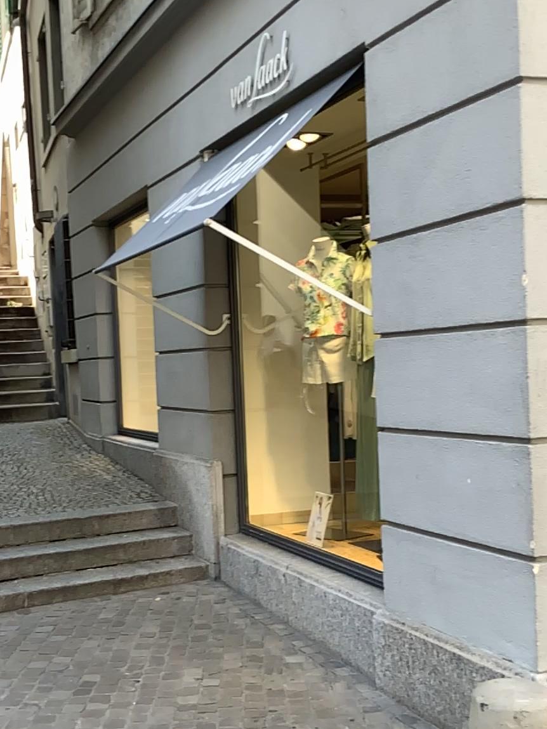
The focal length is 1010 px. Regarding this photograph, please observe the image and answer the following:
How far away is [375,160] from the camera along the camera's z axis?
14.1ft

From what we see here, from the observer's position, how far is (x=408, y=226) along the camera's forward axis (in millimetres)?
4110

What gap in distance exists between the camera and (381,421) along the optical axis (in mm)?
4345

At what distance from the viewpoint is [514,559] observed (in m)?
3.57

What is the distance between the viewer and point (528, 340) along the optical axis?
137 inches

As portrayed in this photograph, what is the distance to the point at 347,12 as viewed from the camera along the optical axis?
4520 millimetres

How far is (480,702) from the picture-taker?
322cm

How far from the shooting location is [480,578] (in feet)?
12.4

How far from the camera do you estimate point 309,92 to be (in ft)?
16.4
